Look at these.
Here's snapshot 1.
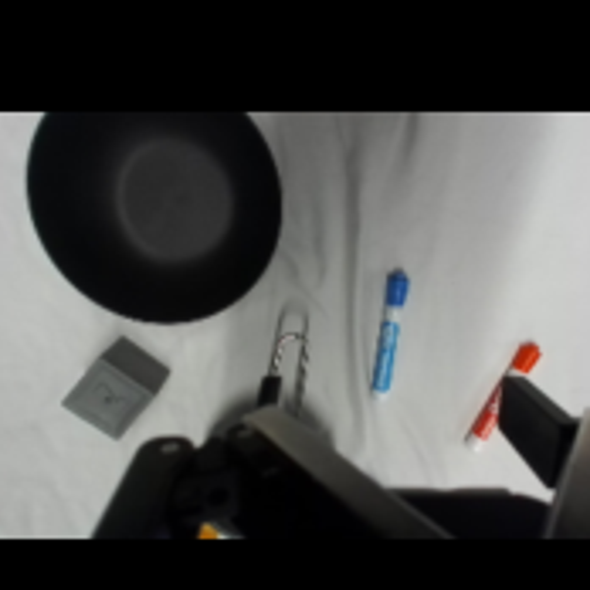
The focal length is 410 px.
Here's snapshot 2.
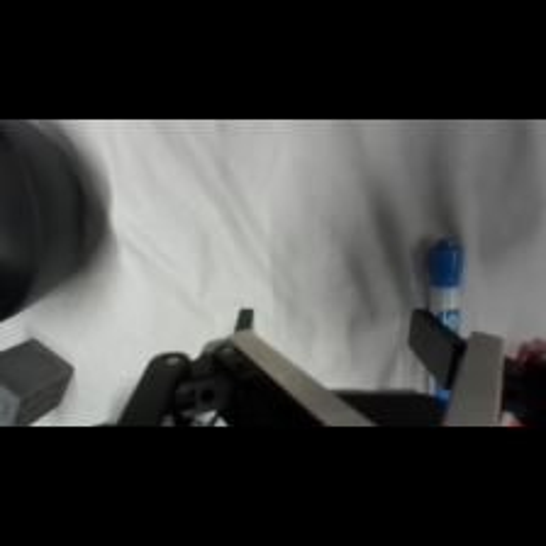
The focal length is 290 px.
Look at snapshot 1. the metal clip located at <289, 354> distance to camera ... 16 inches
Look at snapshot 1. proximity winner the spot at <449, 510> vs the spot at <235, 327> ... The spot at <449, 510>
